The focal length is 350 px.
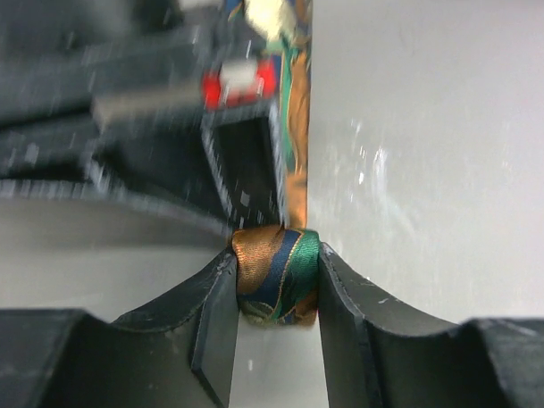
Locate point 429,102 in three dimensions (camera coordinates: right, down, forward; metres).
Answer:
(0.090, -0.058, 0.198)

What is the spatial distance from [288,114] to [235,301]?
3.63 inches

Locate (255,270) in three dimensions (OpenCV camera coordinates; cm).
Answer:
(-0.6, 2.5, 13.1)

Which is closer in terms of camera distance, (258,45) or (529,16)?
(258,45)

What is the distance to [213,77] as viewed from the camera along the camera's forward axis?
0.090 metres

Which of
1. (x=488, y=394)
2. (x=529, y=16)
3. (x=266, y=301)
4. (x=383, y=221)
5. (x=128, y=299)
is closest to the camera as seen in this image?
(x=488, y=394)

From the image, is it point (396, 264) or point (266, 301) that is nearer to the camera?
point (266, 301)

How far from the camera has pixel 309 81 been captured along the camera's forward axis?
183 millimetres

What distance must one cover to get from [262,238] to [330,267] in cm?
3.4

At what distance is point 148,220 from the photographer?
17.1 cm

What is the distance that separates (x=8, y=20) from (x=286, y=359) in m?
0.165

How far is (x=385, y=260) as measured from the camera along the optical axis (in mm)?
184

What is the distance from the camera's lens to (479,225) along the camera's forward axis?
0.193 meters

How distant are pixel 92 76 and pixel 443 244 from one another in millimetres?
180

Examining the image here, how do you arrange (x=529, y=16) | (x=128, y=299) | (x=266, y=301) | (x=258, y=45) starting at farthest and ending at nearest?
1. (x=529, y=16)
2. (x=128, y=299)
3. (x=266, y=301)
4. (x=258, y=45)

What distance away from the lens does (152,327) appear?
0.064 m

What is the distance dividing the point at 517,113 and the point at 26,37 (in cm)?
23.9

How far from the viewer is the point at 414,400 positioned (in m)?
0.047

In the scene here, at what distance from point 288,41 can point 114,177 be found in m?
0.115

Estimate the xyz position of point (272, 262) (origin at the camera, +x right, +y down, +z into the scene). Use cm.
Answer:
(0.0, 2.2, 13.1)

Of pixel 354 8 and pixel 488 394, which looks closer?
pixel 488 394

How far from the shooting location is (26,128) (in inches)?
3.75

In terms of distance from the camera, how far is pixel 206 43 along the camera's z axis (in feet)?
0.282
